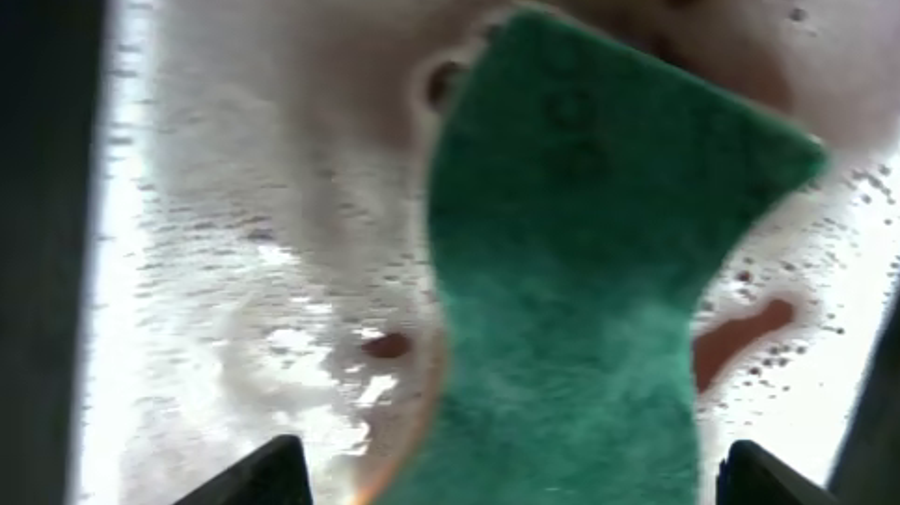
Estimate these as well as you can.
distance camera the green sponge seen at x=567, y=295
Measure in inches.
4.5 in
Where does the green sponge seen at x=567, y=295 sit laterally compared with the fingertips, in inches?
0.4 in to the right
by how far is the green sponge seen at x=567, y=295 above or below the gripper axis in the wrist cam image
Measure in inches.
0.6 in up
